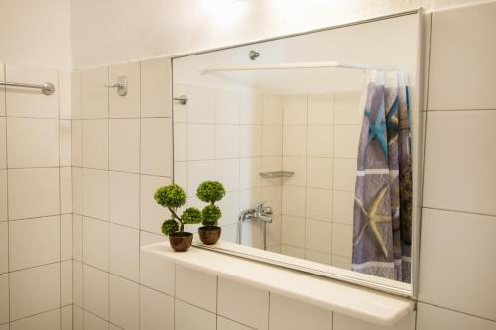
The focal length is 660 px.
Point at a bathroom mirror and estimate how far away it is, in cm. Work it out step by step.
Position in the image: (310, 148)
Edge pixels: (236, 47), (411, 292)
Size in the image = √((411 - 236)² + (292 - 47)²) = 301 px
Real size ≈ 64.5 cm
Distance from the camera = focal length · real size / size in the image = 660 · 64.5 / 301 = 141.4 cm
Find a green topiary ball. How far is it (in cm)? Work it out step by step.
Position in the image: (170, 196)
Edge pixels: (154, 195), (185, 197)
Size in the image = √((185 - 154)² + (197 - 195)²) = 31 px
Real size ≈ 7.1 cm
Distance from the camera = focal length · real size / size in the image = 660 · 7.1 / 31 = 151.2 cm
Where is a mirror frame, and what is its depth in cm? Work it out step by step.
Position in the image: (416, 172)
Edge pixels: (350, 283), (358, 20)
Size in the image = √((358 - 350)² + (283 - 20)²) = 263 px
Real size ≈ 50.9 cm
Distance from the camera = focal length · real size / size in the image = 660 · 50.9 / 263 = 127.7 cm
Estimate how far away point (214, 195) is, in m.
1.593
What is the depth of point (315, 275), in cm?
138.0
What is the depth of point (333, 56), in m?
1.373
